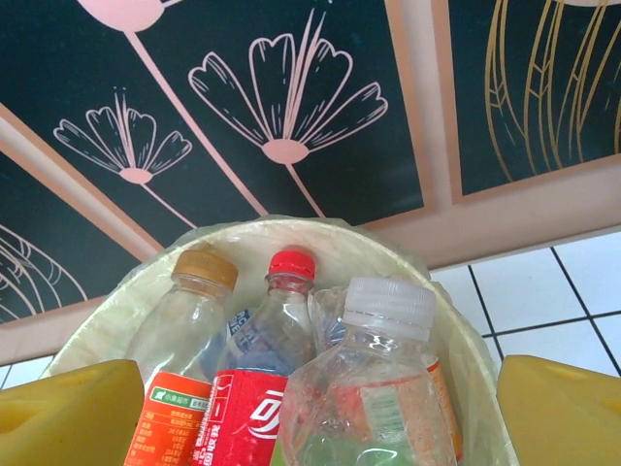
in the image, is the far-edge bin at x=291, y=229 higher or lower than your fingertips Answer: higher
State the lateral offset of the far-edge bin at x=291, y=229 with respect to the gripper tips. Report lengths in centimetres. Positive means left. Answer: +1.4
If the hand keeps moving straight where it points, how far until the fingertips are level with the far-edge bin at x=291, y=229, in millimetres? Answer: 147
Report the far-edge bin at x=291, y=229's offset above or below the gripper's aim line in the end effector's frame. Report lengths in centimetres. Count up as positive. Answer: -3.0
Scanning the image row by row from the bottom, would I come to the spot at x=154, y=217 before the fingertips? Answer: no
